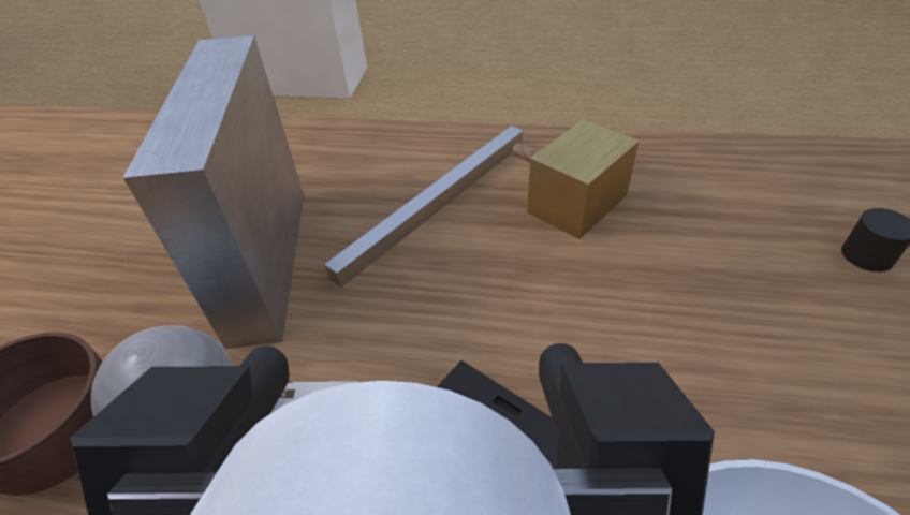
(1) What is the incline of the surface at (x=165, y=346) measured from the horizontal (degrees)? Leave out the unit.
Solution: 22
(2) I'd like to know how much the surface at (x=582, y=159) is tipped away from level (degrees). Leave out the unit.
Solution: 0
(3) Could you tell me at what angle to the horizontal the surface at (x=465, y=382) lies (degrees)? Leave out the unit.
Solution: 0
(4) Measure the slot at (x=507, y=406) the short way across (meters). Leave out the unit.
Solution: 0.005
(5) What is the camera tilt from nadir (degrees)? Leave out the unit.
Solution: 45
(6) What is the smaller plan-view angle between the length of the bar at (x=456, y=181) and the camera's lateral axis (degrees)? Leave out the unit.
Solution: 50
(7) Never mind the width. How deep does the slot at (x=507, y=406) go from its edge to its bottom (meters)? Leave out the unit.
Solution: 0.003
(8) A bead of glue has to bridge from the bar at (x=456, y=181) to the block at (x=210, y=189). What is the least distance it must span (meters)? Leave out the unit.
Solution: 0.027
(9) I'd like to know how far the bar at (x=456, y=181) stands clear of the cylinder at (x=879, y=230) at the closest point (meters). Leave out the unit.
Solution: 0.254
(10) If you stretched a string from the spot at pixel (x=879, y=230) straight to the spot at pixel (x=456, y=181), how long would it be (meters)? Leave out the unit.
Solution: 0.285
